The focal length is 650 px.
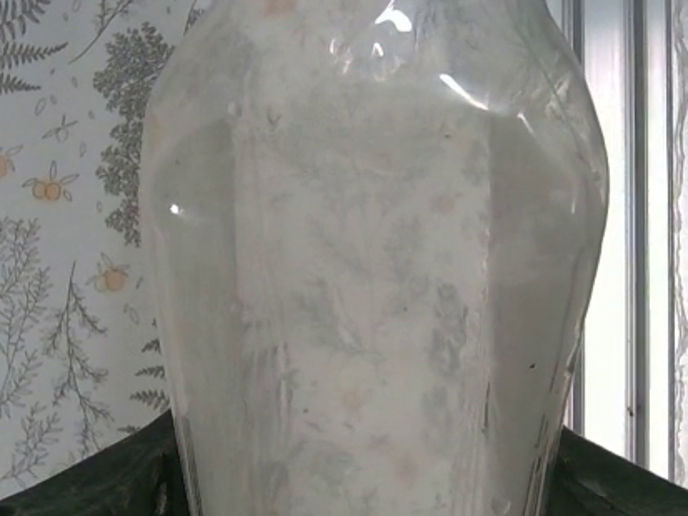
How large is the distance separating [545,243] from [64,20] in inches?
14.51

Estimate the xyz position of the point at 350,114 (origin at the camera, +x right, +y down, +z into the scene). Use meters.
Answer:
(0.001, -0.015, 0.072)

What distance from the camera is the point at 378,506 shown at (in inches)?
3.32

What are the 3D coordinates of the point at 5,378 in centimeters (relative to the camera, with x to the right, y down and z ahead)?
(-18.3, 6.6, 35.0)

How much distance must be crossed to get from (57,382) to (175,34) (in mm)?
197

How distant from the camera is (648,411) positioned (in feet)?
0.992

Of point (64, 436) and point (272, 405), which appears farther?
point (64, 436)

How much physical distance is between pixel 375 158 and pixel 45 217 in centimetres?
33.0

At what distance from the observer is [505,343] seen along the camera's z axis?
0.078 metres

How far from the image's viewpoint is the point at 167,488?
3.58 inches

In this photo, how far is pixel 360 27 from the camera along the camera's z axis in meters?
0.072

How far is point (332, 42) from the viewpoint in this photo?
0.073 metres

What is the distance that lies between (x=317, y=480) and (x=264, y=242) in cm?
3.3

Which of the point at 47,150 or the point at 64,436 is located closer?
the point at 64,436

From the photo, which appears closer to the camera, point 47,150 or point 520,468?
point 520,468

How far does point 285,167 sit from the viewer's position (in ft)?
0.242

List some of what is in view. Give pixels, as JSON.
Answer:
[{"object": "clear bottle", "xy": [362, 325]}]

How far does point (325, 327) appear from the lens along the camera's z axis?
0.079m
